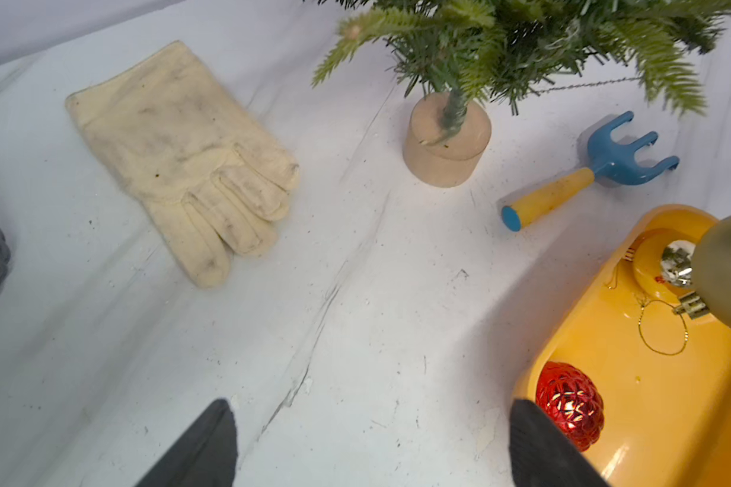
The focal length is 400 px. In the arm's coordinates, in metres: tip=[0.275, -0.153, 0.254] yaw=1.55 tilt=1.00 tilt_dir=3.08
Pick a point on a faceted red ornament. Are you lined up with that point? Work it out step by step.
Faceted red ornament: pixel (567, 397)
Spot straight below the gripper: (360, 436)
Offset right in the image ≈ 0.143 m
Offset up in the image ≈ 0.021 m
Image right, in the arm's axes = (cos(yaw), sin(yaw)) = (cos(1.55), sin(1.55)) = (0.021, 1.000)
Image up, in the arm's axes = (-sin(yaw), cos(yaw)) = (-1.000, 0.021)
Move = offset right * image right + offset up * image up = 0.143 * (0.021, 1.000) + 0.021 * (-1.000, 0.021) = (-0.018, 0.143) m
Target = tip + move = (0.275, -0.153) + (-0.018, 0.143) = (0.257, -0.010) m
Distance to move = sqrt((-0.018)^2 + 0.143^2) = 0.144 m
Lined up (within 0.02 m)? 0.144 >= 0.02, so no
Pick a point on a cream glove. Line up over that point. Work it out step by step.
Cream glove: pixel (184, 147)
Spot straight below the gripper: (360, 436)
Offset right in the image ≈ -0.178 m
Offset up in the image ≈ 0.229 m
Image right, in the arm's axes = (cos(yaw), sin(yaw)) = (cos(1.55), sin(1.55)) = (0.021, 1.000)
Image up, in the arm's axes = (-sin(yaw), cos(yaw)) = (-1.000, 0.021)
Move = offset right * image right + offset up * image up = -0.178 * (0.021, 1.000) + 0.229 * (-1.000, 0.021) = (-0.233, -0.173) m
Target = tip + move = (0.275, -0.153) + (-0.233, -0.173) = (0.042, -0.326) m
Distance to move = sqrt((-0.233)^2 + (-0.173)^2) = 0.290 m
Lined up before the move (within 0.02 m)? 0.290 >= 0.02, so no
